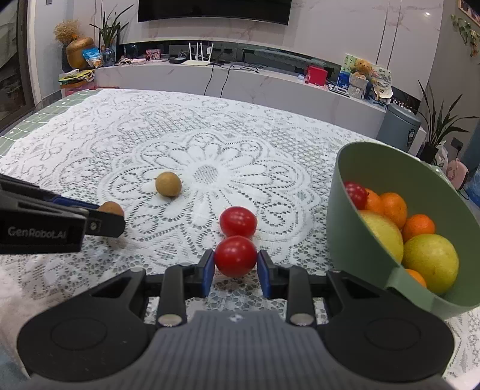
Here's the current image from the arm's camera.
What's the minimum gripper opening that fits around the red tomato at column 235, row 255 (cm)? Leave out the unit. 2.8
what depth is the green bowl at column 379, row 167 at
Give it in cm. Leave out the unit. 21.3
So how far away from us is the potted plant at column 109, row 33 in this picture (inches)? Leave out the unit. 52.3
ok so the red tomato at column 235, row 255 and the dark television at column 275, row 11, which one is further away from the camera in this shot dark television
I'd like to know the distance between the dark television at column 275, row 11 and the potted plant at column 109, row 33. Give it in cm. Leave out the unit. 144.2
